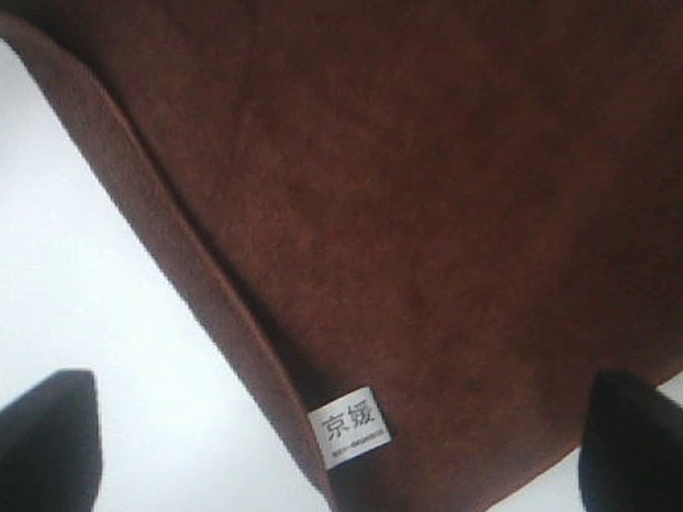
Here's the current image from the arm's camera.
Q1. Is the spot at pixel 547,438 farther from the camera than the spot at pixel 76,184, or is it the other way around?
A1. The spot at pixel 76,184

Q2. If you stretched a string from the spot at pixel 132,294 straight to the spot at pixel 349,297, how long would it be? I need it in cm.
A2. About 10.3 cm

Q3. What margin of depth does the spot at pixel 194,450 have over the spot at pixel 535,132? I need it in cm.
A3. About 6.1 cm

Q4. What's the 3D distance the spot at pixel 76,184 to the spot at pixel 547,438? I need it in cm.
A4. About 23.2 cm

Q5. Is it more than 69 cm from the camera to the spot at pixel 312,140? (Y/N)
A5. N

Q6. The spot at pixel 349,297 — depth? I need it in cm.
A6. About 31.4 cm

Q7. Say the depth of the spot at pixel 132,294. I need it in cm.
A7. About 34.5 cm

